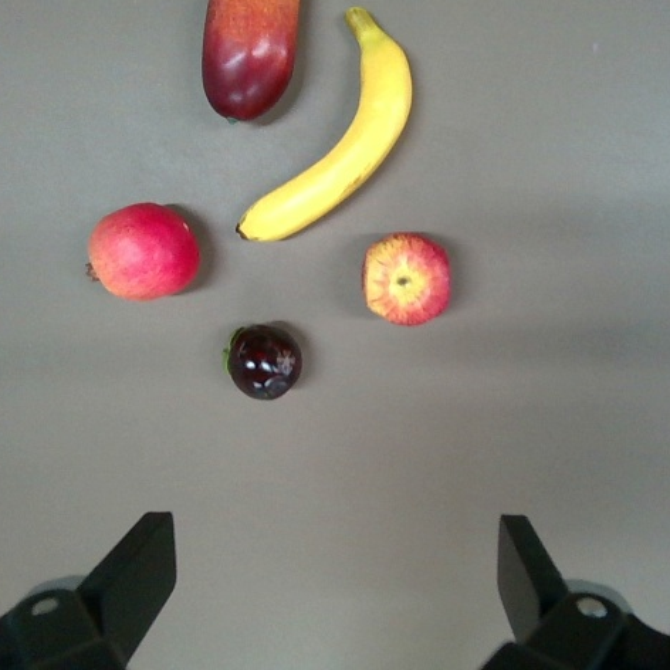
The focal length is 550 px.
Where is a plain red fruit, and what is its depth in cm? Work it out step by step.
Location: (144, 247)
Opposite edges: (88, 251), (199, 251)
Size in pixels = 199 - 88 = 111 px
True size ≈ 7.8 cm
Depth = focal length * true size / size in pixels = 550 * 7.8 / 111 = 38.6 cm
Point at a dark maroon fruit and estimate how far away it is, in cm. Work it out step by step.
Location: (263, 361)
Opposite edges: (224, 362), (301, 362)
Size in pixels = 301 - 224 = 77 px
True size ≈ 6.1 cm
Depth = focal length * true size / size in pixels = 550 * 6.1 / 77 = 43.6 cm
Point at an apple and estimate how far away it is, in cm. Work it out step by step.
Location: (405, 266)
Opposite edges: (405, 232), (405, 324)
Size in pixels = 324 - 232 = 92 px
True size ≈ 6.7 cm
Depth = focal length * true size / size in pixels = 550 * 6.7 / 92 = 40.1 cm
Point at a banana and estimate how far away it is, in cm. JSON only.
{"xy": [330, 180], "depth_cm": 40.8}
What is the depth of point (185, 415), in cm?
50.0
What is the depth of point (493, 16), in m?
0.410
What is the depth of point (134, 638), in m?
0.126
